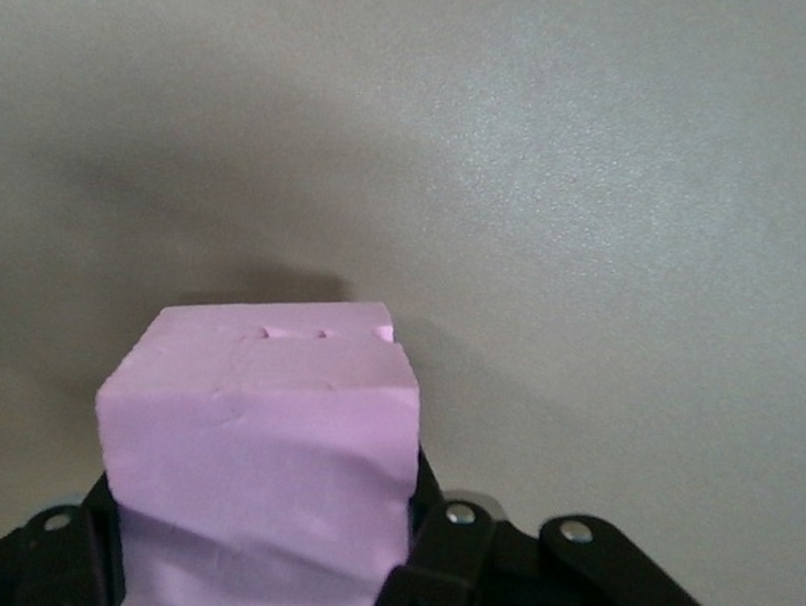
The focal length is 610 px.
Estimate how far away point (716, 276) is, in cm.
18.5
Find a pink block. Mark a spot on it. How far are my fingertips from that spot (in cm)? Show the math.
Where the fingertips would meet: pixel (274, 451), depth ≈ 16.4 cm
Pink block: pixel (259, 424), depth ≈ 11.6 cm
Forward = object depth − fingertip depth = 11.6 − 16.4 = -4.8 cm
Right of the fingertips ≈ 0.0 cm
Down from the fingertips ≈ -2.2 cm
Distance = √(forward² + right² + down²) = √((-4.8)² + 0.0² + (-2.2)²) = 5.3 cm
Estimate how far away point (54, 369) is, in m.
0.21
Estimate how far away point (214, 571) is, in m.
0.12
